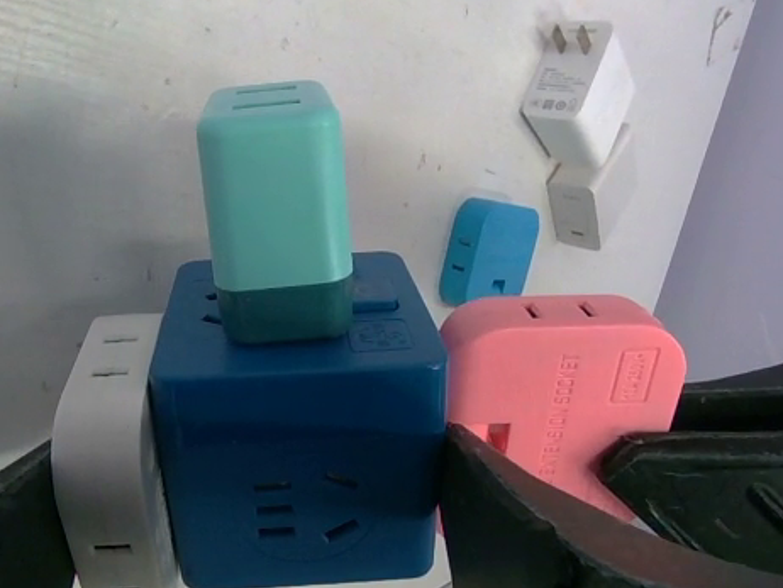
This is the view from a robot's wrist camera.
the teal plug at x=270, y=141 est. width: 2.5 cm
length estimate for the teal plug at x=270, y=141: 4.8 cm
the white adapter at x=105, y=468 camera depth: 11.6 cm
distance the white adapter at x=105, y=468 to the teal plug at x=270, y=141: 6.4 cm
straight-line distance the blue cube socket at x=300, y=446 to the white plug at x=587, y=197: 31.3 cm
